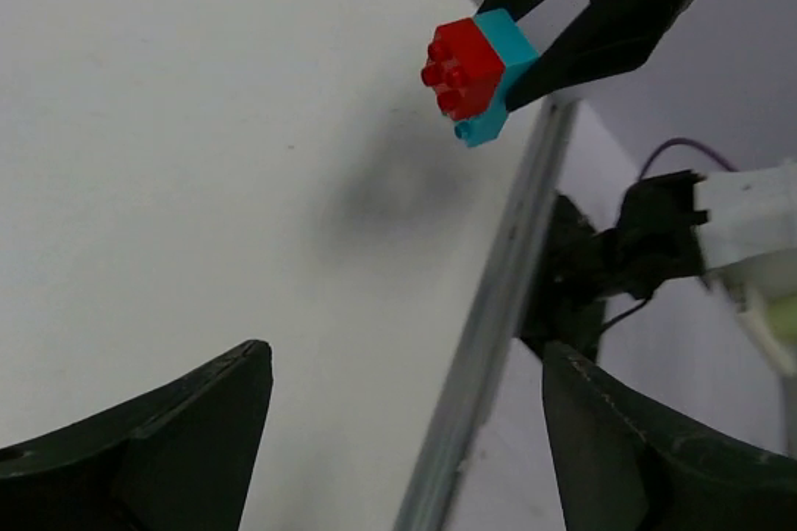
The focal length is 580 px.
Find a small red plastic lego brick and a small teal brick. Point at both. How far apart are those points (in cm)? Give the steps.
Small red plastic lego brick: at (462, 71), depth ≈ 25.1 cm
Small teal brick: at (512, 46), depth ≈ 26.2 cm
Gap in the image plane ≈ 2.8 cm
Depth gap = 26.2 - 25.1 = 1.1 cm
Total distance = √(gap in the image plane² + depth gap²) = √(2.8² + 1.1²) = 3.0 cm
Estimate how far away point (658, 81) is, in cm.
69.6
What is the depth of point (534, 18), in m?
0.669
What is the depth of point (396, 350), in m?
0.408
